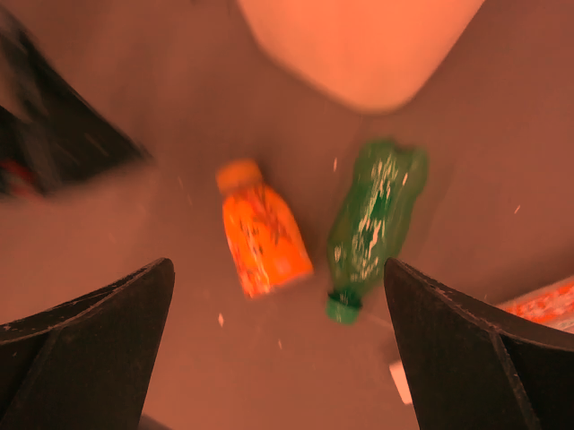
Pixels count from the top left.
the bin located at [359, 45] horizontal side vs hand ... right
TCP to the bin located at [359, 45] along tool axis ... 6 inches
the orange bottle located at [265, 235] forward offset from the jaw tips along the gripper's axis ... 3 inches
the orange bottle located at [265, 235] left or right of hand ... left
